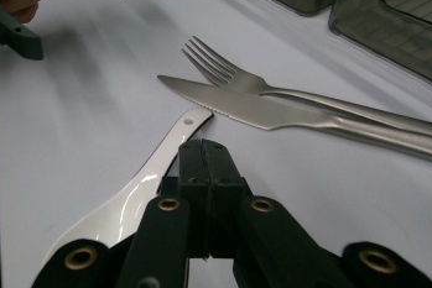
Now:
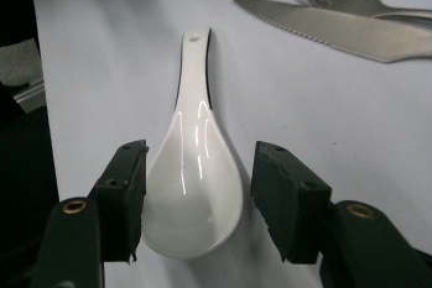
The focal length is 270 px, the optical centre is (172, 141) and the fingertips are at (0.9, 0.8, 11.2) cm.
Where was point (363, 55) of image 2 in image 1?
[252, 124]
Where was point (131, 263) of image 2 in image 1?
out of view
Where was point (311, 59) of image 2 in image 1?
[216, 128]
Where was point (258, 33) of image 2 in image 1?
[177, 107]
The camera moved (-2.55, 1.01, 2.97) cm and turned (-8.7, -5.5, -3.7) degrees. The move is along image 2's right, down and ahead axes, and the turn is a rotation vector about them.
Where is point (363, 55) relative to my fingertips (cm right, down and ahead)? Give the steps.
Same point in image 1: (252, 124)
Lens distortion: small
Without the rotation = (252, 124) rotated by (8.7, 5.5, 3.7) degrees = (285, 87)
Shift in x = 285 - 363 = -78 px
Pixels from centre = 285 - 172 = 113 px
Depth = (focal length * move right - pixels from centre * move ahead) / shift = (270 * (-2.55) - 113 * 2.97) / (-78) = (-688.5 - 335.61) / (-78) = -1024.11 / (-78) = 13.1 cm
Right of the camera: about 9.4 cm
Down from the camera: about -4.3 cm
Offset = (right, down, depth) - fingertips = (9.4, -4.3, 13.1) - (0.9, 0.8, 11.2) = (8.5, -5.1, 1.9) cm
Is that point where the fingertips would close? no
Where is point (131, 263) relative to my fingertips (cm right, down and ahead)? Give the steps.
Same point in image 1: out of view, so can't triangulate
Estimated depth: about 11.7 cm
Right of the camera = (x - centre x) * depth / focal length = (131 - 172) * 11.7 / 270 = -1.8 cm
Down from the camera = (y - centre y) * depth / focal length = (263 - 141) * 11.7 / 270 = 5.3 cm
Offset = (right, down, depth) - fingertips = (-1.8, 5.3, 11.7) - (0.9, 0.8, 11.2) = (-2.7, 4.5, 0.5) cm
Is that point where the fingertips would close? no
